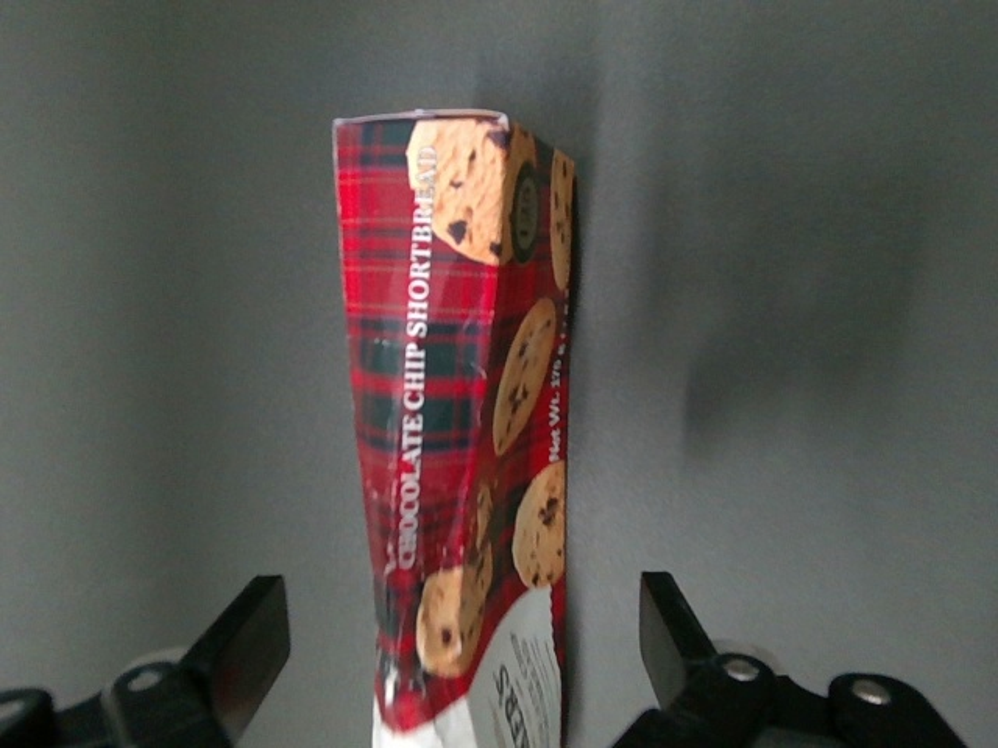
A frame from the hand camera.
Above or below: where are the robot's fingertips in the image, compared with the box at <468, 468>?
below
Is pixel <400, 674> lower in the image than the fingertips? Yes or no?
yes
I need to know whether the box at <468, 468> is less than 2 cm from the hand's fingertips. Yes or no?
no
